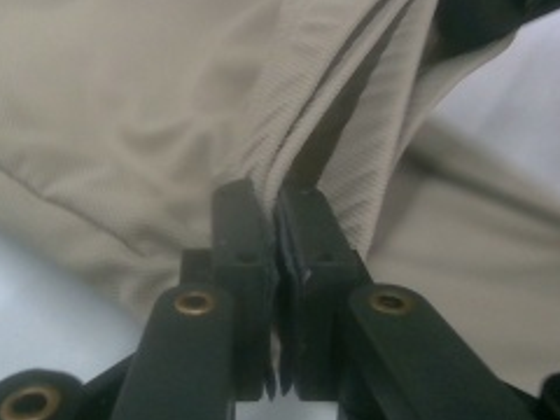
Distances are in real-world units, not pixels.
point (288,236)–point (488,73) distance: 0.174m
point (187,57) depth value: 0.194m
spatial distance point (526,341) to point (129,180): 0.129m
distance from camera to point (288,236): 0.092m
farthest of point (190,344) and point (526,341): Point (526,341)
